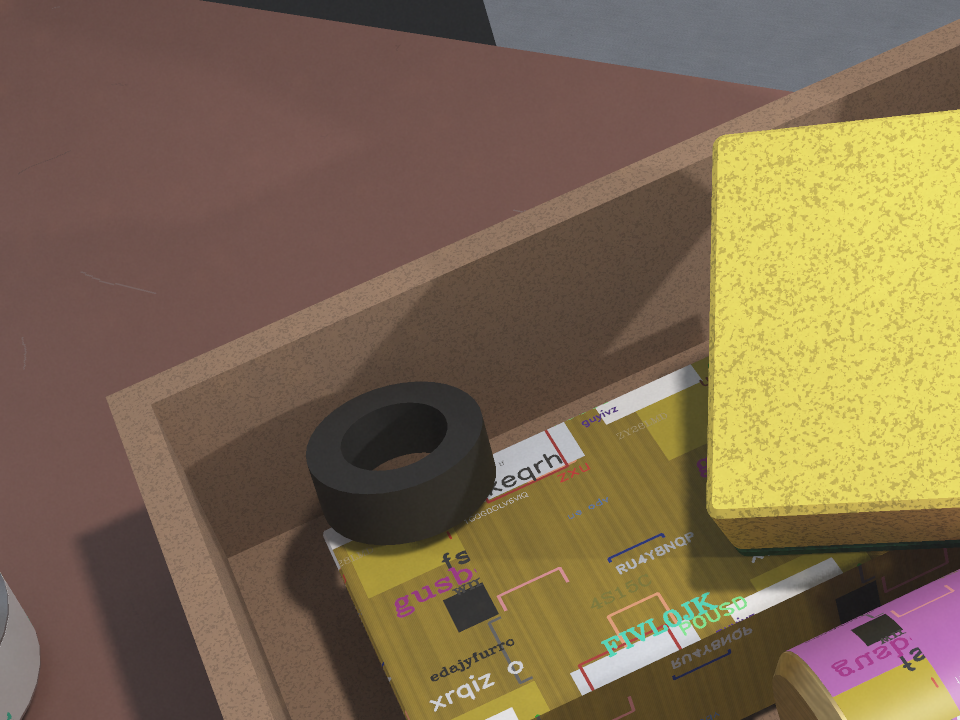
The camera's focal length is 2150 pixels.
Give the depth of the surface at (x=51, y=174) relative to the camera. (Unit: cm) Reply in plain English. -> In this image, the depth of the surface at (x=51, y=174) is roughly 87 centimeters.
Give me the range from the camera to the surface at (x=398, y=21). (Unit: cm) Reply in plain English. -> The surface at (x=398, y=21) sits 209 centimeters from the camera.
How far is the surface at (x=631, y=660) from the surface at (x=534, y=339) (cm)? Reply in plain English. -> The Euclidean distance from the surface at (x=631, y=660) to the surface at (x=534, y=339) measures 14 centimeters.
